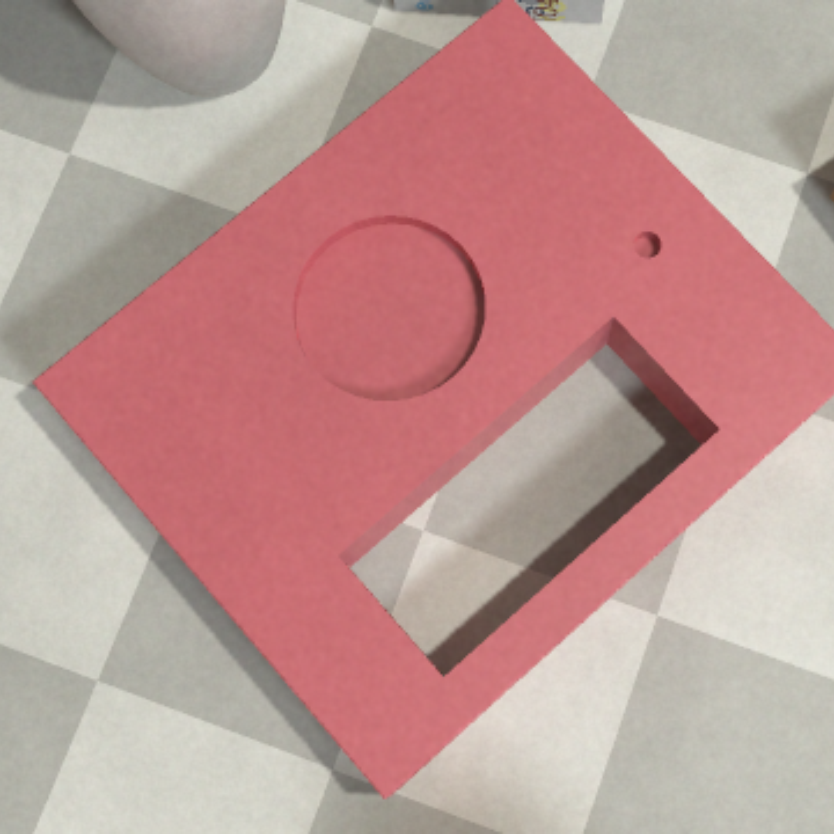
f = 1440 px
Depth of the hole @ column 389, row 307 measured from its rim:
0.5 centimeters
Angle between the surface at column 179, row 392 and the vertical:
90 degrees
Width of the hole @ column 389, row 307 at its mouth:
4.3 centimeters
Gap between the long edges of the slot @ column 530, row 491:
3.5 centimeters
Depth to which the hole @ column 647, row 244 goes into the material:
0.4 centimeters
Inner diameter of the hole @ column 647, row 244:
0.6 centimeters
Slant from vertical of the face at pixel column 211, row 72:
11 degrees
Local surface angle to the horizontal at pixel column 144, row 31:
87 degrees
